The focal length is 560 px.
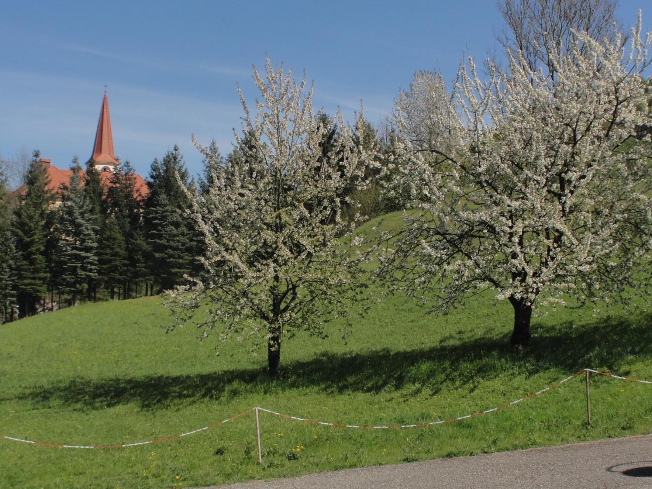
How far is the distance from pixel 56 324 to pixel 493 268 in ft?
106

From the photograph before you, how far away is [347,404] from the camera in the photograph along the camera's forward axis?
47.5 feet

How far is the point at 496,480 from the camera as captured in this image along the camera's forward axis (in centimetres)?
893

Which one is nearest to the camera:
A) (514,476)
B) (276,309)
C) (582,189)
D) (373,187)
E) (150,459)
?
(514,476)

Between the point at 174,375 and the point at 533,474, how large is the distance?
51.4 feet

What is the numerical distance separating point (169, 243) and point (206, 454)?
49.5 meters

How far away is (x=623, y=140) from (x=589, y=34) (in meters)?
26.6

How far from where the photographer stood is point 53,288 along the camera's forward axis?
60902 mm

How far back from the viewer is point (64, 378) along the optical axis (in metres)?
23.5

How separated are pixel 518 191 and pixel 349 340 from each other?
33.5 feet

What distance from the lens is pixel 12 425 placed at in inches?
661

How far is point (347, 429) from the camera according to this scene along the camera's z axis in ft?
40.9

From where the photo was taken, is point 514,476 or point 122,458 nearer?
point 514,476

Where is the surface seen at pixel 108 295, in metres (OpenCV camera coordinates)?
(-24.94, 5.88, 64.84)

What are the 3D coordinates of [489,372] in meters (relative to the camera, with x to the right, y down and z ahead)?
(4.29, 3.35, 14.79)

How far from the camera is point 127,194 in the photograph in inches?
3063

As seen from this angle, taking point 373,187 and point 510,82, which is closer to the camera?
point 510,82

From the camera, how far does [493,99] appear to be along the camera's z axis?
1583 cm

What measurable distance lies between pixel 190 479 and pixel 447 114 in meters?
11.6

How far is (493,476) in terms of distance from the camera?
910 centimetres

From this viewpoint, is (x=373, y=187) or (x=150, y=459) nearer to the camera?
(x=150, y=459)

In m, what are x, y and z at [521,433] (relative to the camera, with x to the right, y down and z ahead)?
(3.80, 3.67, 11.00)

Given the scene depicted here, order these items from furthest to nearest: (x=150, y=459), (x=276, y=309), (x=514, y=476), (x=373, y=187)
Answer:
(x=373, y=187)
(x=276, y=309)
(x=150, y=459)
(x=514, y=476)
